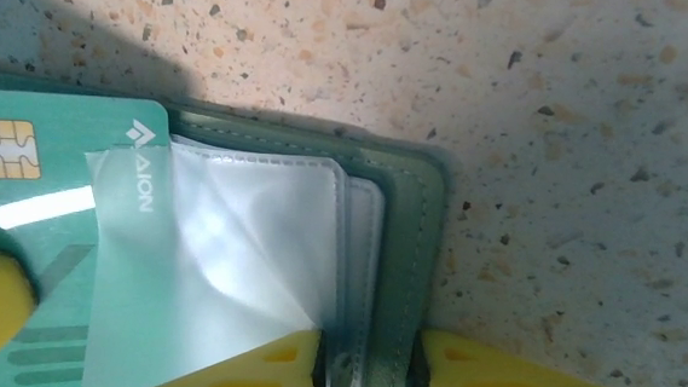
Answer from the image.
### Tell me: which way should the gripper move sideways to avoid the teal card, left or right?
Right

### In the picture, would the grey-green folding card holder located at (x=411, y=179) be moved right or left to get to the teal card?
Left

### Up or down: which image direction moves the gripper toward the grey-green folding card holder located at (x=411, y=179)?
Up

